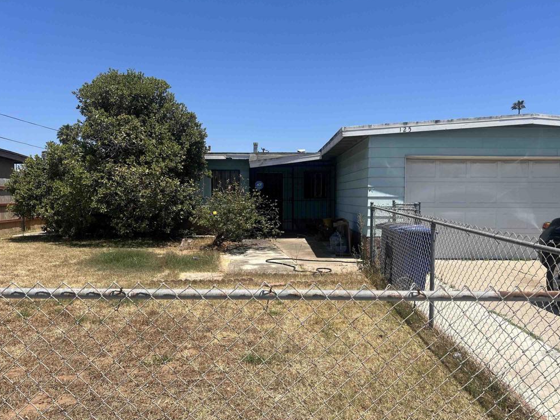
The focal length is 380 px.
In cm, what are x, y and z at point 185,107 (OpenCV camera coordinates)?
(-307, -330, 1231)

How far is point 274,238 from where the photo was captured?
13.0 metres

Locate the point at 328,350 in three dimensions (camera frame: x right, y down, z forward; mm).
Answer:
(489, 1412, 3832)

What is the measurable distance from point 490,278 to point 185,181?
29.0 feet

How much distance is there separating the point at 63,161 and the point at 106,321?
27.1 ft

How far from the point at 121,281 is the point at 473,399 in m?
5.43

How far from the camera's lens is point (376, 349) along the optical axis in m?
3.85

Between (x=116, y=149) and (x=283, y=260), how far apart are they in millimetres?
5987

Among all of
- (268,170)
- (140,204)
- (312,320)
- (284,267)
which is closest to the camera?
(312,320)

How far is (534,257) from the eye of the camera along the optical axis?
842 cm

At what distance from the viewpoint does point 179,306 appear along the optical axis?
508 cm

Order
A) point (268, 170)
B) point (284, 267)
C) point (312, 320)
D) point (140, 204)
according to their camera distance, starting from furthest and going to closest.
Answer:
point (268, 170)
point (140, 204)
point (284, 267)
point (312, 320)

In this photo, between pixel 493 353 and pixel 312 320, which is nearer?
pixel 493 353

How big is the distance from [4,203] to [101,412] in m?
14.0

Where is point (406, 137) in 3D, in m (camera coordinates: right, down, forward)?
(2.88, -1.66, 8.65)

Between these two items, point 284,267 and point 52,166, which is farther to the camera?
point 52,166

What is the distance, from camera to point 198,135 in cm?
1221

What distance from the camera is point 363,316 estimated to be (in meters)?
4.79

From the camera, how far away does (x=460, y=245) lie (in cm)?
808

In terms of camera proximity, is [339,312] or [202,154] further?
[202,154]

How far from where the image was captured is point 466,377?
337cm

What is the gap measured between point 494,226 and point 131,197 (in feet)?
30.6

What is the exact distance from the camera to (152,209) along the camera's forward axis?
10914mm
